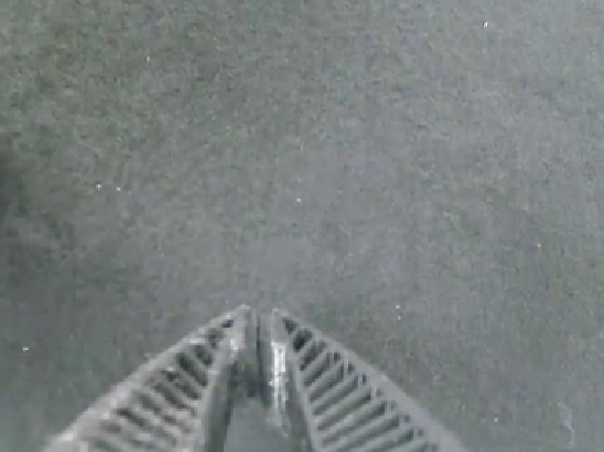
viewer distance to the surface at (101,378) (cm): 16
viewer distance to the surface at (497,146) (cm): 22
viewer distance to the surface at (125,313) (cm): 17
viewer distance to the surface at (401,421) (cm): 10
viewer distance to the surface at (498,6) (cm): 25
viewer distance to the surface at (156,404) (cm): 10
